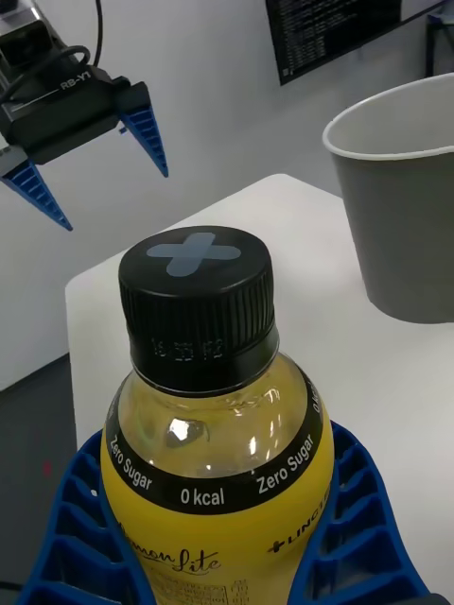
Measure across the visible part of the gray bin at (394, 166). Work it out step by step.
Physical span ≈ 27.3 cm
Opposite edges: (388, 91), (388, 314)
Span in pixels = 314 − 91 = 223 px
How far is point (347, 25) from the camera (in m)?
1.32
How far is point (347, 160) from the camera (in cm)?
35.6
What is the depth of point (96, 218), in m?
1.61
